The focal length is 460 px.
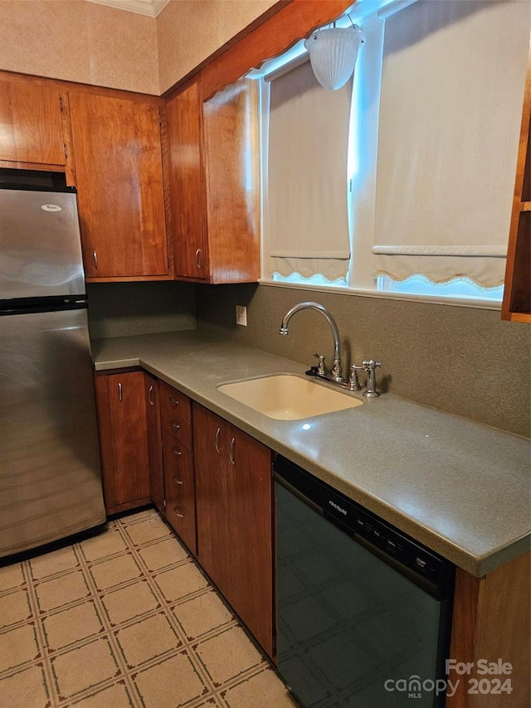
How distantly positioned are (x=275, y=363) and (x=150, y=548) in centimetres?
113

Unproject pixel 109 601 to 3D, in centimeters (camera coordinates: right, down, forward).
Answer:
(-67, 106, 198)

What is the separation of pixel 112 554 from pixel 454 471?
1.82 m

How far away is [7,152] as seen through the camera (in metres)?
2.20

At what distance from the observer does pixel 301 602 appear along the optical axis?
136 centimetres

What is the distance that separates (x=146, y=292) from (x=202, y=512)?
62.7 inches

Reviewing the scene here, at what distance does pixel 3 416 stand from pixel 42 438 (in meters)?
0.20

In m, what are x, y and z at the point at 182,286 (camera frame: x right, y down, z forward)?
(-0.57, -0.46, 3.15)

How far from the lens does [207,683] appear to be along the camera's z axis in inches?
63.1

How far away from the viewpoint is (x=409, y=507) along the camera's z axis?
977 millimetres

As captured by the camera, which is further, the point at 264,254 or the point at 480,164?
the point at 264,254

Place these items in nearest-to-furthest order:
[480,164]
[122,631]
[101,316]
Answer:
[480,164] → [122,631] → [101,316]

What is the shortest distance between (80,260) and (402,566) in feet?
5.99

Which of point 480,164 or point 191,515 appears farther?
point 191,515

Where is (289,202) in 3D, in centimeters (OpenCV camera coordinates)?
(12, -73, 223)

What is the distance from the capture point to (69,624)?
1.86m

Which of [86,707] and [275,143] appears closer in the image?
[86,707]

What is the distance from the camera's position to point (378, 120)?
1.71m

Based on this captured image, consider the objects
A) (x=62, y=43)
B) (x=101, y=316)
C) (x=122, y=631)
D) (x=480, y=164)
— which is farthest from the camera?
(x=101, y=316)

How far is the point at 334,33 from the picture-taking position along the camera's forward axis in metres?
1.53

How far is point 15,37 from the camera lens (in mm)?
2133

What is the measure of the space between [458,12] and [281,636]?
200 cm

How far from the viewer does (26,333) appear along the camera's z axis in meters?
2.03
